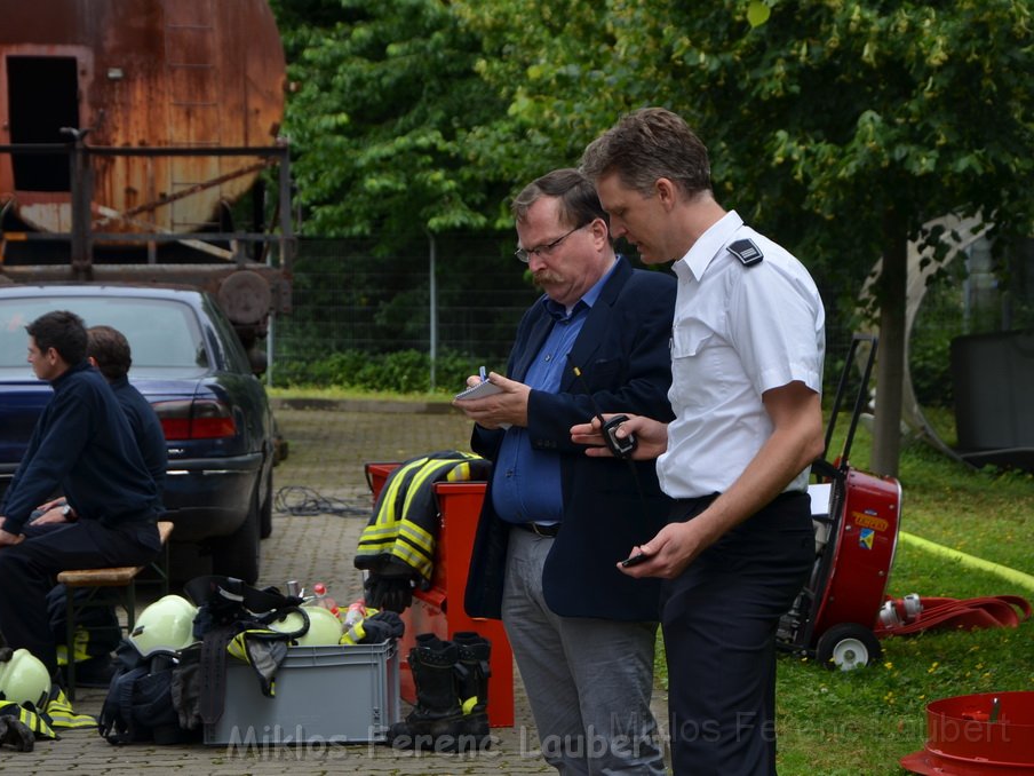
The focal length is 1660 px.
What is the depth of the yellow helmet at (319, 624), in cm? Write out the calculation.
Endpoints: (298, 638), (341, 638)
True size ~ 17.3 cm
Apparent size = 341 - 298 = 43 px
Distance from the camera = focal length * true size / apparent size = 1660 * 17.3 / 43 = 667.9 cm
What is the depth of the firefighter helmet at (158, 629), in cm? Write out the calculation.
Endpoints: (127, 638), (193, 637)
True size ~ 28.1 cm
Apparent size = sqrt((193 - 127)**2 + (638 - 637)**2) = 66 px
Distance from the camera = focal length * true size / apparent size = 1660 * 28.1 / 66 = 706.8 cm
